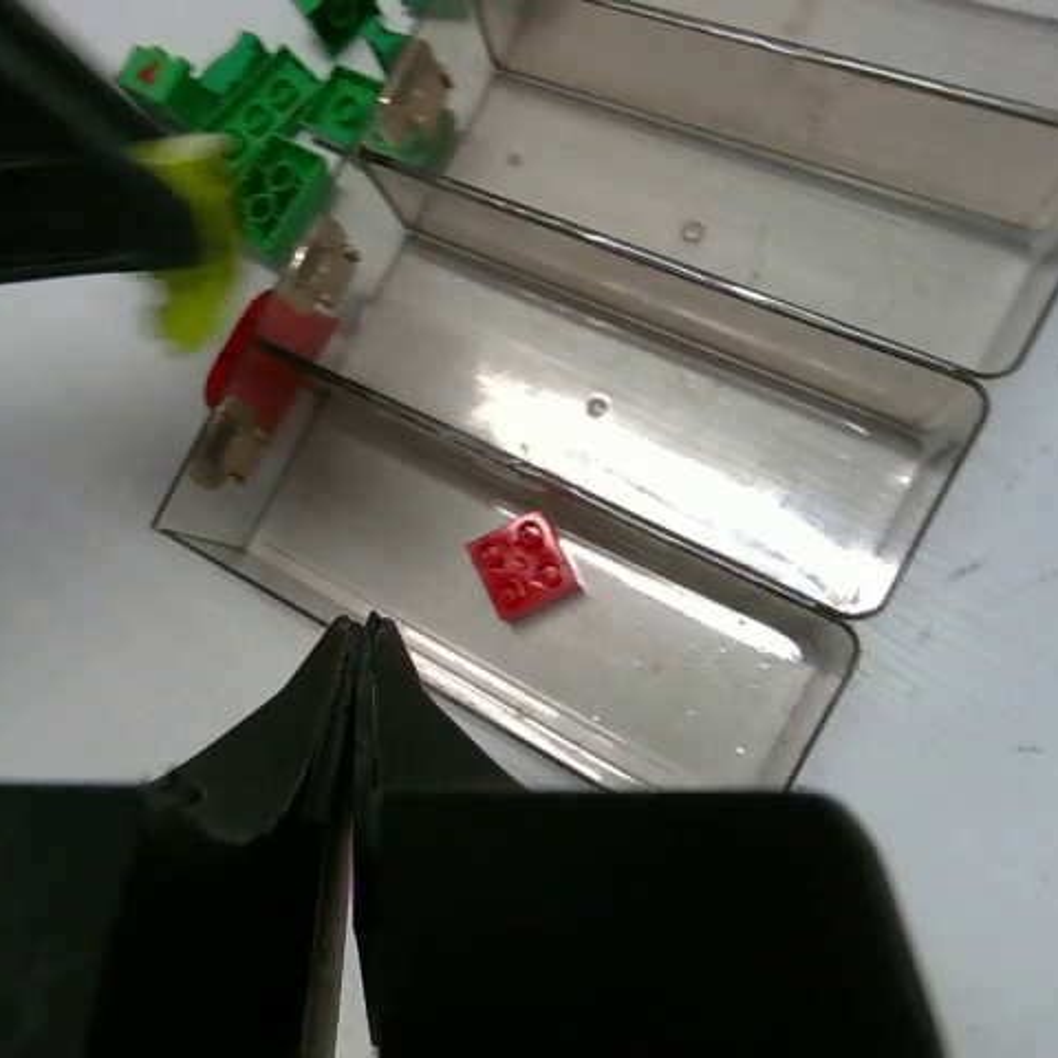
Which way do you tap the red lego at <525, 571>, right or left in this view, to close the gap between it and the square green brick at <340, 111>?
left

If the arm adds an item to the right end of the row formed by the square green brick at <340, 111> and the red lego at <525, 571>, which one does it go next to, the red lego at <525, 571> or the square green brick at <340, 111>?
the red lego

